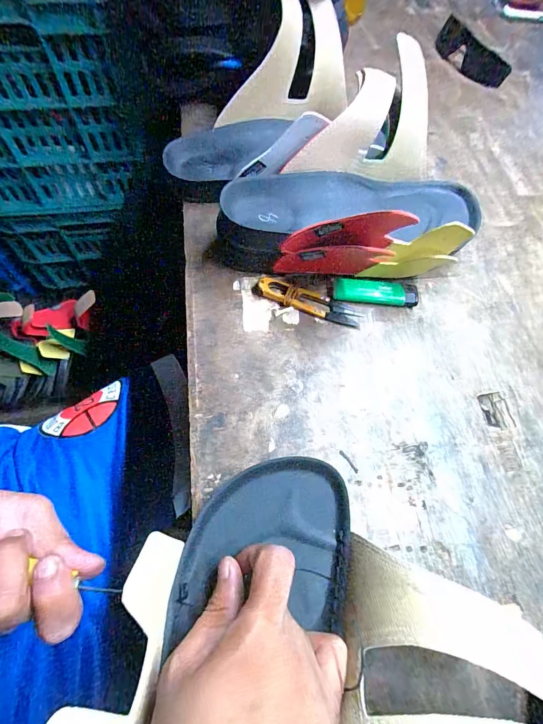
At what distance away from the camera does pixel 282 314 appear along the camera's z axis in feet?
1.093

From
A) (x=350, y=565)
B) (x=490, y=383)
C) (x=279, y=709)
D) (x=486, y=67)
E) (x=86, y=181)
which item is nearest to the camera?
(x=279, y=709)

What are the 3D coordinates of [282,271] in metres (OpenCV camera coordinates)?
(0.010, -0.087, 0.340)

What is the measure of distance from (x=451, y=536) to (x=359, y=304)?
20.5cm

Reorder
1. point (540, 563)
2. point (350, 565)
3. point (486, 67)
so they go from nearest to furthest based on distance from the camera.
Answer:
point (350, 565), point (540, 563), point (486, 67)

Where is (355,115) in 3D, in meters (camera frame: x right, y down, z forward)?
(0.074, -0.218, 0.316)

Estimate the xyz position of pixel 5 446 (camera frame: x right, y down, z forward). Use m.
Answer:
(-0.301, 0.095, 0.405)

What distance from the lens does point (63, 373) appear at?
713 mm

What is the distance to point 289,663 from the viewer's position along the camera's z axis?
17.0 cm

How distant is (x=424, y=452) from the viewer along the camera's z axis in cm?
28.5

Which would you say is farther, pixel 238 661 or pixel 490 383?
pixel 490 383

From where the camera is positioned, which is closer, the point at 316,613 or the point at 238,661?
the point at 238,661

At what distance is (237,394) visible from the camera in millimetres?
297

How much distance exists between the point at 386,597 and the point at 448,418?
15.5 cm

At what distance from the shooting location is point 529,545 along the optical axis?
25.9 cm

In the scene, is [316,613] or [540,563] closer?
[316,613]

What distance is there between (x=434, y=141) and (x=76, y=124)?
51.5 cm

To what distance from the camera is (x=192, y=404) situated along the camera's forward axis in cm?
29.1

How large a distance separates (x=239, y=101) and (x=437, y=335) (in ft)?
1.056

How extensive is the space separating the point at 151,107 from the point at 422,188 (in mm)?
424

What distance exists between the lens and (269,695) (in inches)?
6.25

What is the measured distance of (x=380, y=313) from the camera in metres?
0.340

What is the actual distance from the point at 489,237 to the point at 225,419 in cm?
34.4
